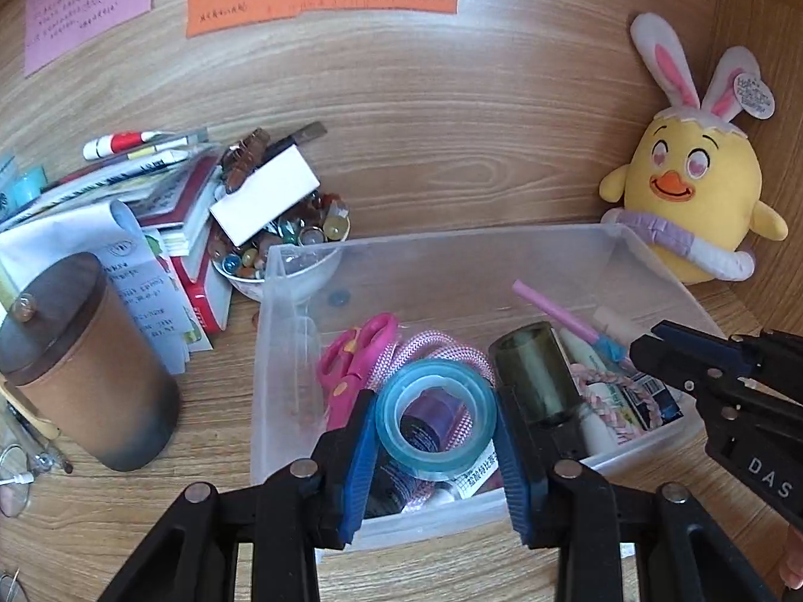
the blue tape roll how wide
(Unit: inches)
Approximately 1.5 inches.
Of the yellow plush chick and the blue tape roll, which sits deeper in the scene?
I think the yellow plush chick.
